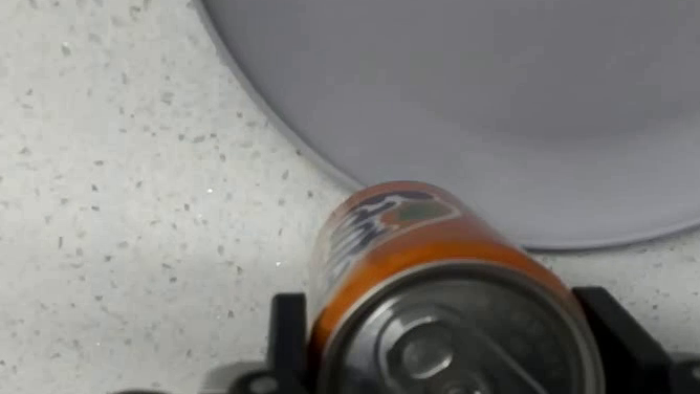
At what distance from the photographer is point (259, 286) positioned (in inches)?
10.70

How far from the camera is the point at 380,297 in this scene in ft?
0.470

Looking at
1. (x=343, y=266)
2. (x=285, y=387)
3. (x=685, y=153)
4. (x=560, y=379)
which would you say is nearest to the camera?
(x=285, y=387)

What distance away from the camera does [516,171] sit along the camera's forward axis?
26.4cm

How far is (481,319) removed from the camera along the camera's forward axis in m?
0.145

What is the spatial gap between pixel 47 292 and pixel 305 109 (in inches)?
4.43

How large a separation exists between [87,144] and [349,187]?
0.088 m

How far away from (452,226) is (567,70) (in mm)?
117

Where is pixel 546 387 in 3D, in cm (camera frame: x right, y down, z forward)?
(3.7, 3.6, 14.6)

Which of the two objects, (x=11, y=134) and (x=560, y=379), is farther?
(x=11, y=134)

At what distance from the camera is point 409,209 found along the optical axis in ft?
0.617

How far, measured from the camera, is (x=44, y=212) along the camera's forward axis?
10.10 inches

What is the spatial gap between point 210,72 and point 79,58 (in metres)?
0.042

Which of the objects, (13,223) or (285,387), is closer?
(285,387)

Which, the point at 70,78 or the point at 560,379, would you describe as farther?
the point at 70,78

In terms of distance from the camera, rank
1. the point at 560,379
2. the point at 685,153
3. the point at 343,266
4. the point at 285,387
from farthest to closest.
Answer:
the point at 685,153
the point at 343,266
the point at 560,379
the point at 285,387

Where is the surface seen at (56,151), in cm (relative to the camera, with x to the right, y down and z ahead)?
(-9.8, -1.5, 25.1)

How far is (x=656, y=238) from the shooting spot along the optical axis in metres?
0.277

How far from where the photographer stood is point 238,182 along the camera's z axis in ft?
0.855

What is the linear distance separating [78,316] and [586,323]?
7.41 inches

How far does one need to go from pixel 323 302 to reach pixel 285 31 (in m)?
0.114

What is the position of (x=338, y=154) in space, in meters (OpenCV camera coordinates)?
(-0.004, -0.014, 0.254)

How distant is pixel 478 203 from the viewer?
0.262 meters
